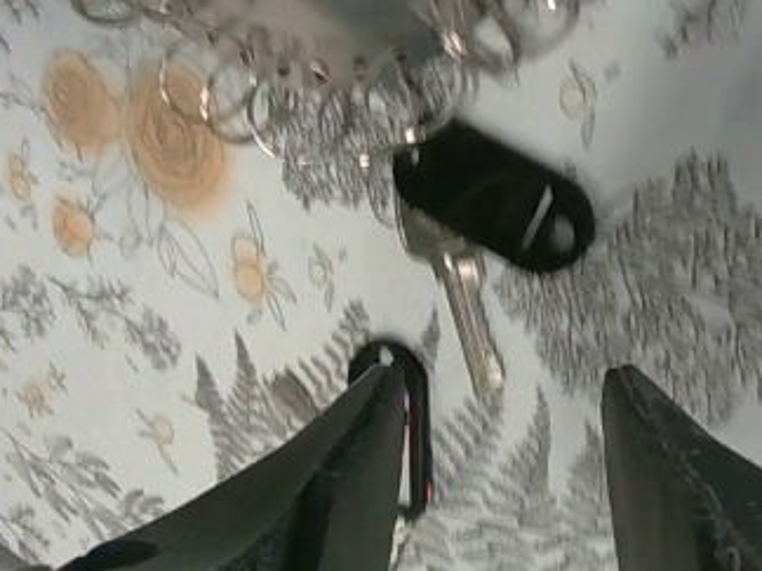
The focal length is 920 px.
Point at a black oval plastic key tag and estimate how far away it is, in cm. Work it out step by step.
Pixel: (462, 179)
Edge pixels: (471, 241), (519, 152)
Size in pixels = √((519 - 471)² + (241 - 152)²) = 101 px
Real size ≈ 2.2 cm
Distance from the camera = focal length × real size / size in pixels = 920 × 2.2 / 101 = 20.0 cm
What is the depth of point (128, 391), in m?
0.278
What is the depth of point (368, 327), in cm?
22.2
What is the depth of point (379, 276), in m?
0.216
